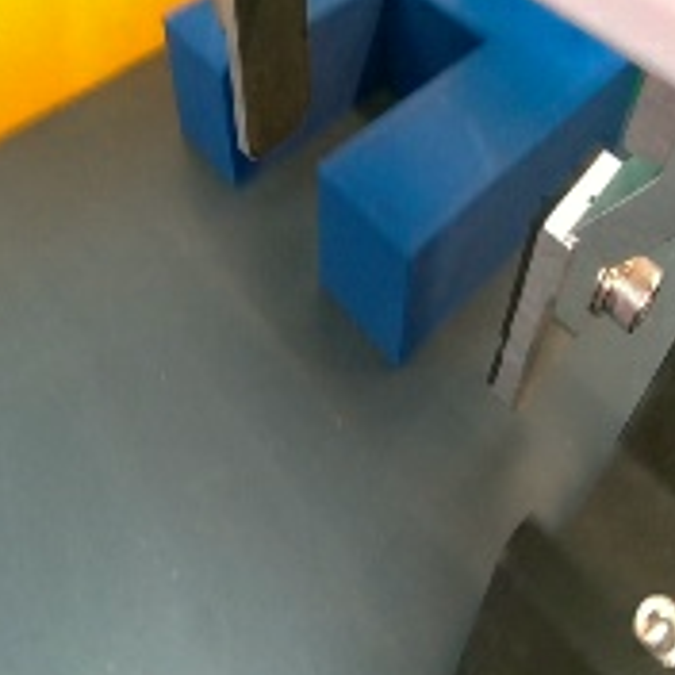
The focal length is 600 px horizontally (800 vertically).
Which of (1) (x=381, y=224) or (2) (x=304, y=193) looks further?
(2) (x=304, y=193)

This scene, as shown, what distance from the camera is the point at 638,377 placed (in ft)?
0.49

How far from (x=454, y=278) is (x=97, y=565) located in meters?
0.10

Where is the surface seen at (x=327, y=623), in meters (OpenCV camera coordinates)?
(-0.002, 0.043, 0.120)

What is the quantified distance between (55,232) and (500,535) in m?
0.14

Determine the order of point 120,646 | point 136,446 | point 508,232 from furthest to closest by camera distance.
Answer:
point 508,232 > point 136,446 > point 120,646

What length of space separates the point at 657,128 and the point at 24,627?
13.4cm

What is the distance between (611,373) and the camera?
15.0 cm

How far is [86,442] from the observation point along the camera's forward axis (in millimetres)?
140

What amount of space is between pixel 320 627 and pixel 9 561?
0.07 meters

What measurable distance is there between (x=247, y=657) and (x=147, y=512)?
0.110 feet

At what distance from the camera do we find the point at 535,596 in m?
0.07

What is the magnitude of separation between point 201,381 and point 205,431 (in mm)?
11

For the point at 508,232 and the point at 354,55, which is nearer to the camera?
the point at 508,232

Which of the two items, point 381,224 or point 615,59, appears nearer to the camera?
point 381,224

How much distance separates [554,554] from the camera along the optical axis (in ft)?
0.25

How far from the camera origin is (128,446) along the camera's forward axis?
14.0 centimetres

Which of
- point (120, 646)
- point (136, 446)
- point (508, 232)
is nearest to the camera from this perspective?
point (120, 646)

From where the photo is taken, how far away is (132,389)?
0.485 ft

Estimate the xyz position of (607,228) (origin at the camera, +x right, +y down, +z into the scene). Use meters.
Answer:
(0.046, -0.014, 0.103)

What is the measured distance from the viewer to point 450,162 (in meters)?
0.14

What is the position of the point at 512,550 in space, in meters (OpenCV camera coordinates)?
(0.022, 0.020, 0.076)

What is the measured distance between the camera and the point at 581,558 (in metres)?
0.12
